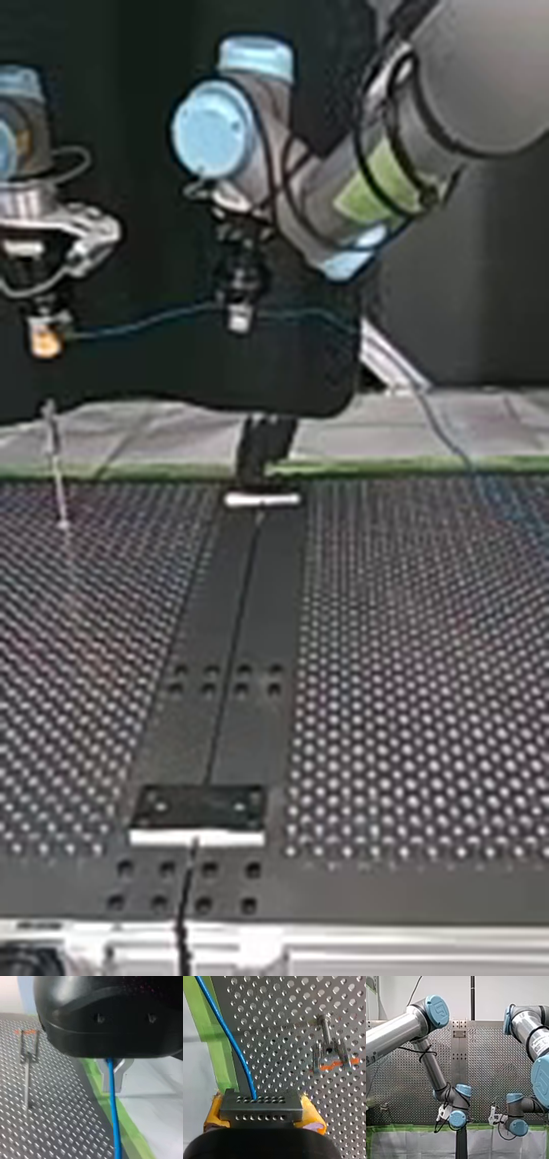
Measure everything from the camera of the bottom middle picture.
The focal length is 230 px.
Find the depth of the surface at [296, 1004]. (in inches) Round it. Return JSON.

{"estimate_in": 13}

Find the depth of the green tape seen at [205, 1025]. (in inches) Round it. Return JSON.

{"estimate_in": 15}

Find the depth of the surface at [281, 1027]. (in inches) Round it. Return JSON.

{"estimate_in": 14}

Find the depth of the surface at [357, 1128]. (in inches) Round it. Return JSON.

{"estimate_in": 17}

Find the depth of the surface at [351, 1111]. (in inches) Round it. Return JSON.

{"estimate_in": 16}

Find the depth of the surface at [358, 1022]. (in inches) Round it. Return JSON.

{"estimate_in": 13}

